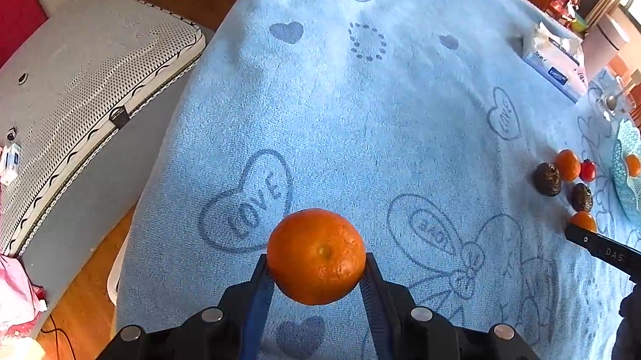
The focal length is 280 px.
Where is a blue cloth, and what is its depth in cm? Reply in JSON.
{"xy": [365, 108], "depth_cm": 25.8}
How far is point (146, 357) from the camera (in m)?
0.058
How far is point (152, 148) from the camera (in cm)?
82.8
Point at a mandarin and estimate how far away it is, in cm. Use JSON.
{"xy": [316, 256], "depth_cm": 10.2}
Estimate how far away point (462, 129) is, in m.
0.264
